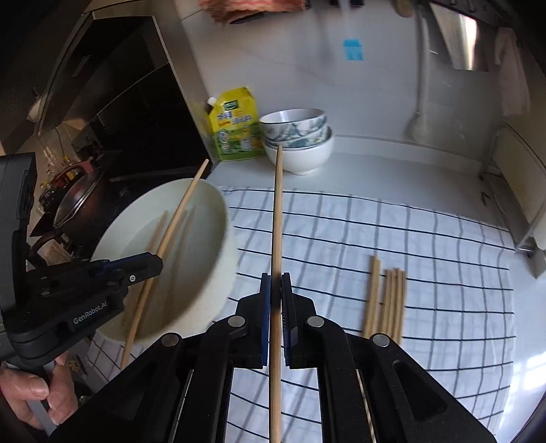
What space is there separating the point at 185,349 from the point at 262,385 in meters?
0.182

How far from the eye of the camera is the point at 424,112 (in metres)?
0.281

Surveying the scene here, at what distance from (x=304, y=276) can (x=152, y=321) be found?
225 mm

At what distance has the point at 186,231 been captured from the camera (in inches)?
13.20

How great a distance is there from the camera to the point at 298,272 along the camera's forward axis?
277 mm

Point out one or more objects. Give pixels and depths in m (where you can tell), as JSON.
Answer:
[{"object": "checked cloth", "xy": [426, 238], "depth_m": 0.253}, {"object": "basin", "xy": [218, 290], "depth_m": 0.225}, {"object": "dark pot", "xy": [78, 190]}]

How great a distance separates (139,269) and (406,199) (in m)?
0.398

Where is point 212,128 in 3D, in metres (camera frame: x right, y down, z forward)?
(-0.154, -0.260, 0.464)

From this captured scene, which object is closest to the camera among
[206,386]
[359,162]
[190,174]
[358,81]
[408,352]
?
[206,386]

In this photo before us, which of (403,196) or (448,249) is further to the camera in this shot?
(403,196)

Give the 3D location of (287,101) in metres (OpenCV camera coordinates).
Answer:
(0.028, -0.282, 0.386)

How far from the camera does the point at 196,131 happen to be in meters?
0.423

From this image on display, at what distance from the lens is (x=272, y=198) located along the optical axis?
14.22 inches

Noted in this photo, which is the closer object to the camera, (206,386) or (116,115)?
(206,386)

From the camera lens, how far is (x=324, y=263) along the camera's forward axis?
0.277m

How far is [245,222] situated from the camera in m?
0.354

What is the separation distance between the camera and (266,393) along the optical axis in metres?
0.185

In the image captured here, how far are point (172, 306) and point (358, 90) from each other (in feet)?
1.613
